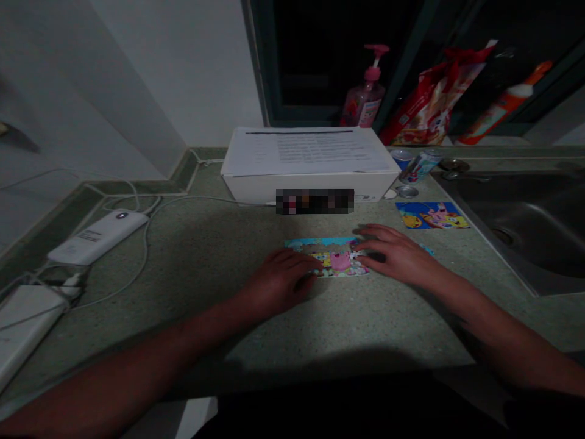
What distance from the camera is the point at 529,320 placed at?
27.5 cm

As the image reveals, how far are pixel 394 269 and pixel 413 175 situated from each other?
1.164 ft

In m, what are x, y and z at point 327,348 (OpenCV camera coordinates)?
(0.052, 0.247, 0.272)

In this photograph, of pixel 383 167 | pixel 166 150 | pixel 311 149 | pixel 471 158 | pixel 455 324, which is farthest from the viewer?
pixel 471 158

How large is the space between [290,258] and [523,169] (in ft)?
2.746

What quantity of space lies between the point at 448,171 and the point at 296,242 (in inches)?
20.46

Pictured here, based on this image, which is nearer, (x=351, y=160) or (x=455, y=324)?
(x=455, y=324)

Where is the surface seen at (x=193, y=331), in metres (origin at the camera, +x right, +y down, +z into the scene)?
(-0.121, 0.182, 0.248)

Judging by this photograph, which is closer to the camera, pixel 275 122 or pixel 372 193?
pixel 372 193

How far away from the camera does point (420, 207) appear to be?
1.452ft

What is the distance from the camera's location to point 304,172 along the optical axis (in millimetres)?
353

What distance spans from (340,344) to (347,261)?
163 millimetres

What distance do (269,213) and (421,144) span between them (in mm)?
505

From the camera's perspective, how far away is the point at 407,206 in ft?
1.456

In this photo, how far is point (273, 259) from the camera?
308 millimetres

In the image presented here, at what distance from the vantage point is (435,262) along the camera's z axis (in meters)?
0.271

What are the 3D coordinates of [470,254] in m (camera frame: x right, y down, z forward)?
(0.371, 0.097, 0.356)

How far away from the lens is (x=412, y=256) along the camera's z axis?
0.275 m

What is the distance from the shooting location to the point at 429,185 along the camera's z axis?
495 mm

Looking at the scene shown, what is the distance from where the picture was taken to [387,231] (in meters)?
0.321

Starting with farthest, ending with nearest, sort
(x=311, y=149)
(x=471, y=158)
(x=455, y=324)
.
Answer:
(x=471, y=158) → (x=311, y=149) → (x=455, y=324)

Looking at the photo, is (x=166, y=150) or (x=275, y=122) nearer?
(x=166, y=150)

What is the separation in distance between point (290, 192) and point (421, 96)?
1.472ft
